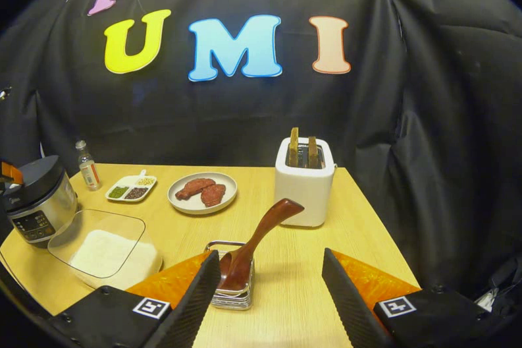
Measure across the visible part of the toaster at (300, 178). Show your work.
Physical span ≈ 11.9 cm
Edges: (274, 173), (331, 185)
Span in the image = sqrt((331 - 274)^2 + (185 - 173)^2) = 58 px
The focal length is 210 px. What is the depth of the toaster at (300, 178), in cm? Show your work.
Distance = focal length * physical span / span in the image = 210 * 11.9 / 58 = 43.1 cm
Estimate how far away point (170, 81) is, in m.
0.696
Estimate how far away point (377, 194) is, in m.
0.886
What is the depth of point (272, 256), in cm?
38.2
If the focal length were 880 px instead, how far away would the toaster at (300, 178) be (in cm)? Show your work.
Distance = focal length * physical span / span in the image = 880 * 11.9 / 58 = 180.6 cm
